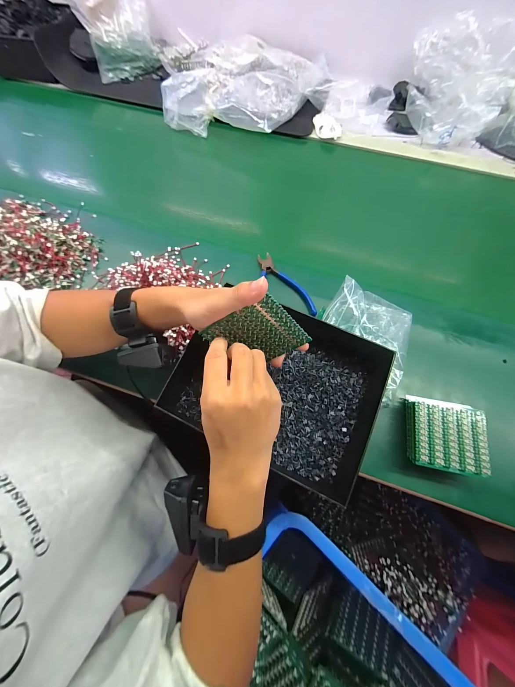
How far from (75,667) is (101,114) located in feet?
3.36

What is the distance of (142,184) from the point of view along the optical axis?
0.72m

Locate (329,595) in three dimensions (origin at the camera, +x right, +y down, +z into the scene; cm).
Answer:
(13.3, 46.2, 46.8)

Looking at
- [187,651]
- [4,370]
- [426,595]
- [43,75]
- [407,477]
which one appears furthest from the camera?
[43,75]

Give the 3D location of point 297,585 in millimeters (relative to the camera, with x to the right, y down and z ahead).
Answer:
(69, 419, 443)

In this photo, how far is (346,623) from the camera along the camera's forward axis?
427 mm

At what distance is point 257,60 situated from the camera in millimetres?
621

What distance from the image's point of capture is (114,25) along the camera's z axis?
66.9cm

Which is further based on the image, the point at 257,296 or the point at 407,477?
the point at 407,477

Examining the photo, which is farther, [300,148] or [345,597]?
[300,148]

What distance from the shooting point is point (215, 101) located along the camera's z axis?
1.887 feet

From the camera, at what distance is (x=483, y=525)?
0.69 m

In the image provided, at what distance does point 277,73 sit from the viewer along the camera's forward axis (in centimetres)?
61.0

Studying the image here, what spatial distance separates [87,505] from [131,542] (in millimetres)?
115

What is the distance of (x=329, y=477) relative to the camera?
1.039ft

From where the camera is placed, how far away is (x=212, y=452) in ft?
0.74

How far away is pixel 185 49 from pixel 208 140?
426mm

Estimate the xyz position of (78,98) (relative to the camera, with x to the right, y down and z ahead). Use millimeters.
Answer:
(-484, -663, 692)

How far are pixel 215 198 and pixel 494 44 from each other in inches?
29.97

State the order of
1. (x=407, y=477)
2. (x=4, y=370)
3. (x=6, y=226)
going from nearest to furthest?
(x=4, y=370) → (x=407, y=477) → (x=6, y=226)

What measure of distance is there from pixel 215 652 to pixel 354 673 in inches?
16.64

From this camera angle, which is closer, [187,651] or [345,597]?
[187,651]

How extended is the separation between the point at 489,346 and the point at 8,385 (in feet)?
2.08
